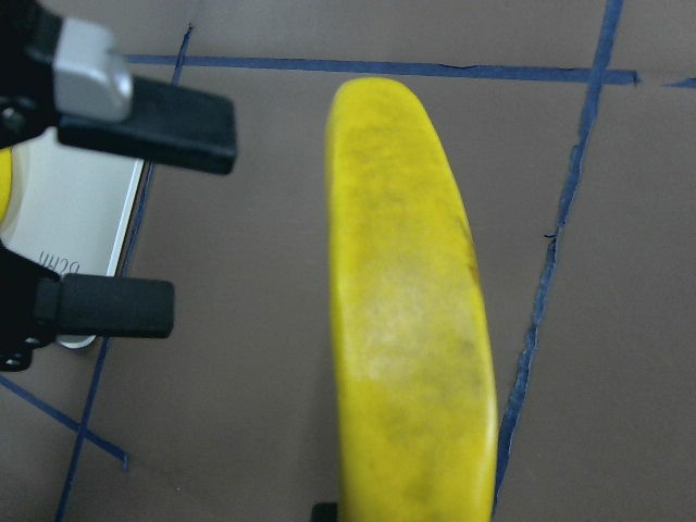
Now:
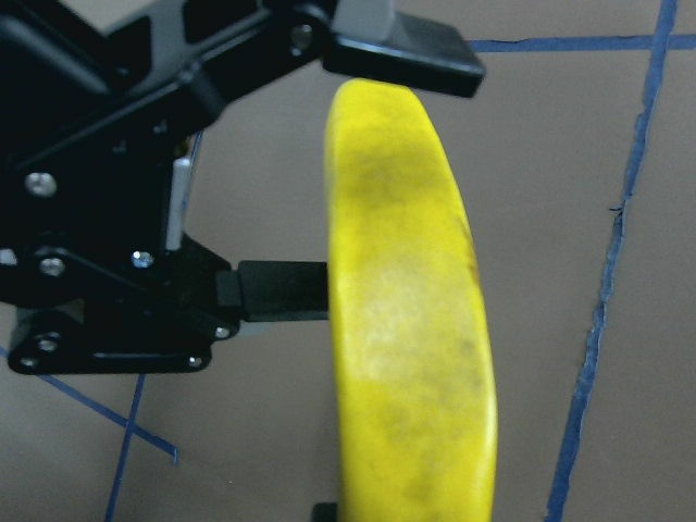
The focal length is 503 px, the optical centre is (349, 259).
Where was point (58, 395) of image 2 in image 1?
[11, 397]
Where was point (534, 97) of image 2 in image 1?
[479, 123]
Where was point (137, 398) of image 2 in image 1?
[90, 403]
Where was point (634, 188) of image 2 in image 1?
[567, 217]
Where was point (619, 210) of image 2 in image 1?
[553, 237]
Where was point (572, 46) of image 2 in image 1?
[516, 75]
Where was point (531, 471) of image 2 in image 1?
hidden
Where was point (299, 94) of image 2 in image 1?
[257, 106]
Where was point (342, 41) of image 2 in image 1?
moved
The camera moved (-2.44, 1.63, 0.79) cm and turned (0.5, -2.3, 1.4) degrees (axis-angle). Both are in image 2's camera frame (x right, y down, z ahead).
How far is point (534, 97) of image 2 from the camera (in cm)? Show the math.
Same point in image 1: (479, 123)
Lens distortion: small
Without the rotation = (479, 123) rotated by (-0.5, 2.3, -1.4) degrees = (497, 123)
Shift in x = 497 - 534 = -37 px
Pixels from centre = 497 - 349 = 148 px
Depth = (focal length * move right - pixels from centre * move ahead) / shift = (503 * (-2.44) - 148 * 0.79) / (-37) = (-1227.32 - 116.92) / (-37) = -1344.24 / (-37) = 36.3 cm
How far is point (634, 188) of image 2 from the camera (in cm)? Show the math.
Same point in image 1: (567, 217)
Lens distortion: small
Without the rotation = (567, 217) rotated by (-0.5, 2.3, -1.4) degrees = (590, 215)
Shift in x = 590 - 634 = -44 px
Pixels from centre = 590 - 349 = 241 px
Depth = (focal length * move right - pixels from centre * move ahead) / shift = (503 * (-2.44) - 241 * 0.79) / (-44) = (-1227.32 - 190.39) / (-44) = -1417.71 / (-44) = 32.2 cm
